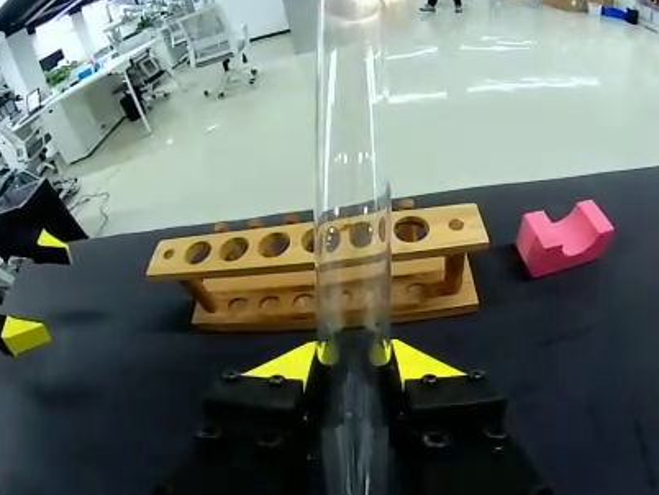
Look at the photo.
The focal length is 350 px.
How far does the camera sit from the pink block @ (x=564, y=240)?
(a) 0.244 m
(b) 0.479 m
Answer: a
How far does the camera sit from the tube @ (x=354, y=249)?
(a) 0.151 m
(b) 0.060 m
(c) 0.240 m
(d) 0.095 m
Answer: d
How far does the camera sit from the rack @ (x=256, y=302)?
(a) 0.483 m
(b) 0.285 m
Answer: b
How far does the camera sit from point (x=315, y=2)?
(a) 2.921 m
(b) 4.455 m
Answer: a
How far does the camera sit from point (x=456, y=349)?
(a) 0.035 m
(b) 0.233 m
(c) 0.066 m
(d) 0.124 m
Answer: b
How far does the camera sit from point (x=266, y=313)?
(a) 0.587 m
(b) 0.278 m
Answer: b
